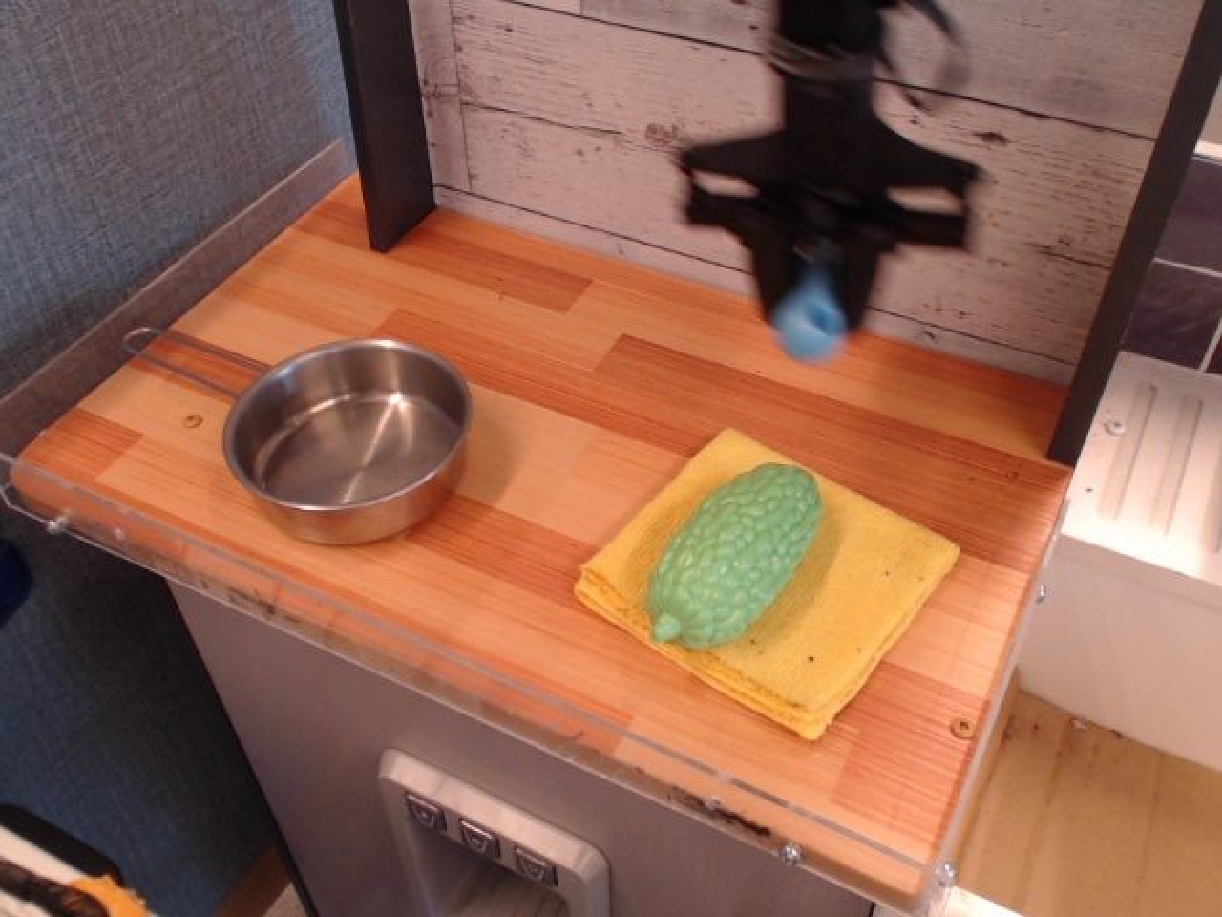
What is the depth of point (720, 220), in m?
0.425
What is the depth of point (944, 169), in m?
0.390
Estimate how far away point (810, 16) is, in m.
0.351
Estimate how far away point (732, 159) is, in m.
0.406
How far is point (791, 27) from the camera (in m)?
0.358
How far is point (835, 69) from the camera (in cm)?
35.5
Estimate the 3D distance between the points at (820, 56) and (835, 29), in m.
0.011
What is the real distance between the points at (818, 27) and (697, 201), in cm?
8.5
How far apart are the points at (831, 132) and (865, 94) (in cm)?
1.7
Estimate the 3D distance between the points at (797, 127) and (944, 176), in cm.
5.3
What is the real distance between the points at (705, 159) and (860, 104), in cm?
6.2
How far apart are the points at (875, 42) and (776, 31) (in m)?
0.031
